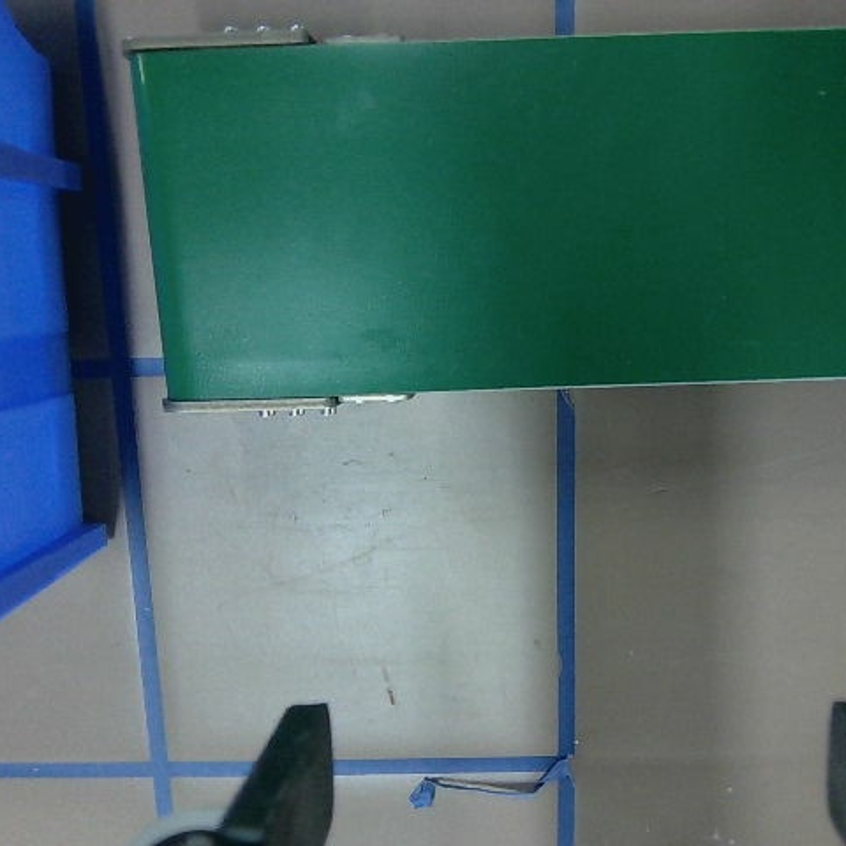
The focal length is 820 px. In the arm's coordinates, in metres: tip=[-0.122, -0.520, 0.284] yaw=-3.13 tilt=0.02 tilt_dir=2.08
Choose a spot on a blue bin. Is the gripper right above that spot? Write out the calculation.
Blue bin: at (20, 529)
Going straight down, the gripper lands at: (544, 459)
Error right in the image ≈ -0.252 m
Error up in the image ≈ -0.016 m
Image right, in the arm's axes = (cos(yaw), sin(yaw)) = (cos(-3.13), sin(-3.13)) = (-1.000, -0.012)
Image up, in the arm's axes = (-sin(yaw), cos(yaw)) = (0.012, -1.000)
Move = error right × image right + error up × image up = -0.252 × (-1.000, -0.012) + (-0.016) × (0.012, -1.000) = (0.252, 0.019) m
New position = tip + move = (-0.122, -0.520) + (0.252, 0.019) = (0.130, -0.501) m
Length of the move = √(0.252² + 0.019²) = 0.253 m
Lined up (within 0.02 m)? 0.253 ≥ 0.02, so no
